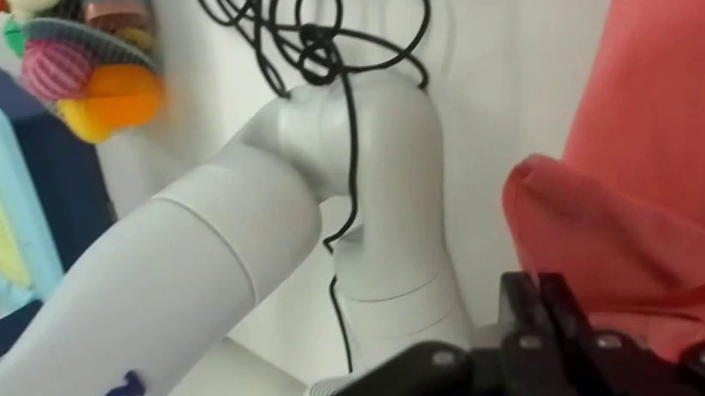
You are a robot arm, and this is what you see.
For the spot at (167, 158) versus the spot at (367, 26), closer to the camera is the spot at (367, 26).
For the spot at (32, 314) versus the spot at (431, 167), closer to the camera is the spot at (431, 167).
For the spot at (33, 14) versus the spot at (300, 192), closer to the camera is the spot at (300, 192).
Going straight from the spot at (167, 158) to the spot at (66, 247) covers 16.6 cm.
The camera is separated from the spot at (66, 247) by 67.7 cm.
